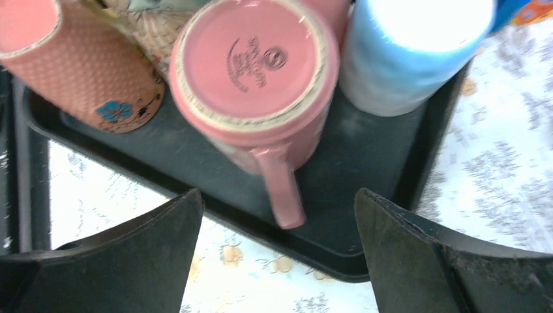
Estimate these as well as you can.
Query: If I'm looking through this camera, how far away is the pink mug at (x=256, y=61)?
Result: 5.5 inches.
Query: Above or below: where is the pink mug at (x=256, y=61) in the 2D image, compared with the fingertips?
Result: Above.
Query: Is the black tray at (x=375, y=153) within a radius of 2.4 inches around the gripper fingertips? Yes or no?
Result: No.
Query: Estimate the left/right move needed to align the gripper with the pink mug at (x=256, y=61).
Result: Left 0.4 inches.
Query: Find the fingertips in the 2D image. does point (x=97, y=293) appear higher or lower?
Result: Lower.
